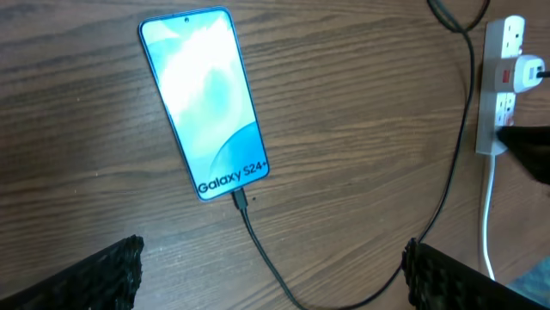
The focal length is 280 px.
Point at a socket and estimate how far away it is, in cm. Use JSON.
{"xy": [504, 30], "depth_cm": 39.3}
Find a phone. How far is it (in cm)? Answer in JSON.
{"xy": [190, 42], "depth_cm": 22.5}
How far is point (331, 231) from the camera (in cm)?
34.9
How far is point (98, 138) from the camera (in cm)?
21.7
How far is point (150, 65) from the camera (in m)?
0.221
